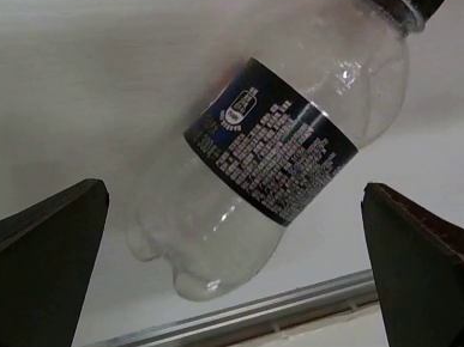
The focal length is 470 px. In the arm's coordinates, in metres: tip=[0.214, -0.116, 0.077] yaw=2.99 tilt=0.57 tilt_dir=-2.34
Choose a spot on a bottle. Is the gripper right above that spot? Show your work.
Bottle: pixel (318, 92)
Going straight down, the gripper lands at: (215, 166)
Error right in the picture ≈ 0.038 m
Error up in the picture ≈ 0.024 m
Picture right, in the arm's axes = (cos(yaw), sin(yaw)) = (cos(2.99), sin(2.99)) = (-0.989, 0.151)
Picture up, in the arm's axes = (-sin(yaw), cos(yaw)) = (-0.151, -0.989)
Move = error right × picture right + error up × picture up = 0.038 × (-0.989, 0.151) + 0.024 × (-0.151, -0.989) = (-0.041, -0.018) m
Goal = tip + move = (0.214, -0.116) + (-0.041, -0.018) = (0.173, -0.134) m
Length of the move = √((-0.041)² + (-0.018)²) = 0.045 m
Lined up (within 0.02 m)? 0.045 ≥ 0.02, so no
